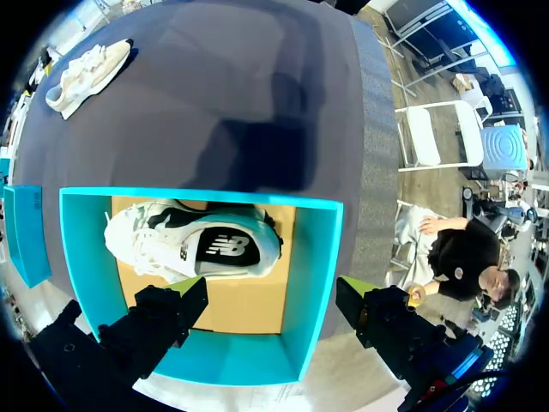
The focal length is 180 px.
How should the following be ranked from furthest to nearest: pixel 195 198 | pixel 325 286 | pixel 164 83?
1. pixel 164 83
2. pixel 325 286
3. pixel 195 198

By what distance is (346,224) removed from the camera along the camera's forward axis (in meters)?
0.33

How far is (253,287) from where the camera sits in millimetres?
309

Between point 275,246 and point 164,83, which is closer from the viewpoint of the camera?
point 275,246

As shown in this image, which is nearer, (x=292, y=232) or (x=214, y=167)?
(x=214, y=167)

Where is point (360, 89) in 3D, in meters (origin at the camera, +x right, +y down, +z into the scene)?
(0.199, -0.274, 0.311)

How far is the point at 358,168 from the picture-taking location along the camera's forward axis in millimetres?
325

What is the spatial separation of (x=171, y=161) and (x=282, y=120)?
0.20 meters

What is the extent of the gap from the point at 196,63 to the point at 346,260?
505 millimetres

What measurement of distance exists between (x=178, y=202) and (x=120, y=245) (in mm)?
117

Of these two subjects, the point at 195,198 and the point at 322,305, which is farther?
the point at 322,305

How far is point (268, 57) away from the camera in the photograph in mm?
271

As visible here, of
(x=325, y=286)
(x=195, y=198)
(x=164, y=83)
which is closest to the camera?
(x=195, y=198)

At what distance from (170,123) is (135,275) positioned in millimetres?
299

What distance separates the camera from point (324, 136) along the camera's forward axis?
12.09 inches

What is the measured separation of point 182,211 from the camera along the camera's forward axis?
226mm

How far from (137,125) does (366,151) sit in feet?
1.51

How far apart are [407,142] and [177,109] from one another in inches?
67.71

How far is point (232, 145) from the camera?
0.925 ft

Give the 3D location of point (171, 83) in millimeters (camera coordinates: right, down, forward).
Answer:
(-196, -244, 246)

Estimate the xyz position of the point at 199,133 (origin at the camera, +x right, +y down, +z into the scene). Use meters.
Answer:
(-0.125, -0.130, 0.270)

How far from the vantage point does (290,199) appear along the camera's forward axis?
16.3 cm

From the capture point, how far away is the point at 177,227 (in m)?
0.19
